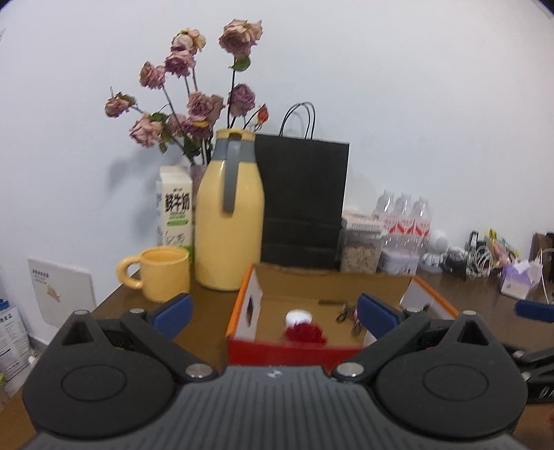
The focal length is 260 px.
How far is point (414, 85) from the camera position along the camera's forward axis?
63.9cm

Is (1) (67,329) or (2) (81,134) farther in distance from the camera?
(2) (81,134)

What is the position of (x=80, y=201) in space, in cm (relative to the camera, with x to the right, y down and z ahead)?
(-68.0, -10.6, 71.1)

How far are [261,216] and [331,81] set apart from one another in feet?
1.522

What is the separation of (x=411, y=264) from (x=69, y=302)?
125.1 centimetres

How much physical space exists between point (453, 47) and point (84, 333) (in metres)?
1.137

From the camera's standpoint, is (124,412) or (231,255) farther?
(231,255)

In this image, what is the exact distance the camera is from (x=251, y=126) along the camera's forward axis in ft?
1.572

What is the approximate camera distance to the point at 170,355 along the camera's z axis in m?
0.065

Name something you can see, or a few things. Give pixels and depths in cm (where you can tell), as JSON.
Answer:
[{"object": "seed jar", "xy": [360, 249], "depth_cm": 62.3}, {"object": "black paper bag", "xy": [301, 204], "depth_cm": 61.6}, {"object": "yellow mug", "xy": [163, 273], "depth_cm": 40.9}, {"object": "open cardboard box", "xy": [294, 353], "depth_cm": 24.8}, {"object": "white cap", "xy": [298, 317]}, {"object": "pink tie", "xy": [350, 313]}]

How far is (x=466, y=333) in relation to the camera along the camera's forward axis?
75mm

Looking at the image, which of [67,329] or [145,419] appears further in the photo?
[67,329]

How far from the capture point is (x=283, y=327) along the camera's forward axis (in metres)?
0.396

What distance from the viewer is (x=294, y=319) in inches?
15.09

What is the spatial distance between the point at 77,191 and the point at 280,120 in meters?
0.727

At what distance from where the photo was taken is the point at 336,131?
0.680 metres

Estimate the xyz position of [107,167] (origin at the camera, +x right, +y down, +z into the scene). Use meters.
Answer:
(-0.542, -0.207, 0.690)

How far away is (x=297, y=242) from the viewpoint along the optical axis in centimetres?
63.2
